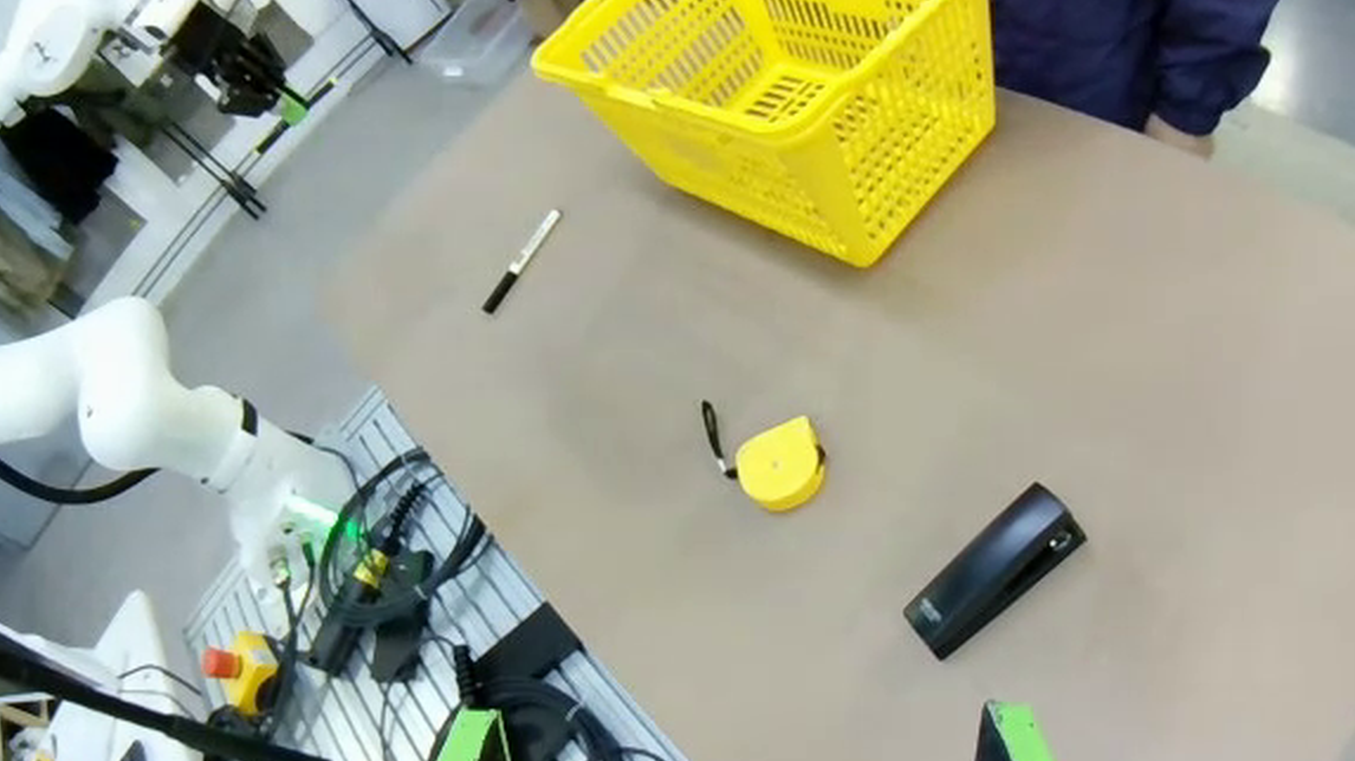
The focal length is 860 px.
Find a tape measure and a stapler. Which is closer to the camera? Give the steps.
Tape measure: at (781, 462), depth ≈ 59.3 cm
Stapler: at (1032, 532), depth ≈ 46.7 cm
Compare the depths: 46.7 < 59.3
Closer: stapler
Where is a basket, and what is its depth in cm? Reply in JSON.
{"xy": [791, 60], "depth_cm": 82.4}
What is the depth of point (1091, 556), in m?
0.492
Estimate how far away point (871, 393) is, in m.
0.617
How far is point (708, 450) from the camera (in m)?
0.656
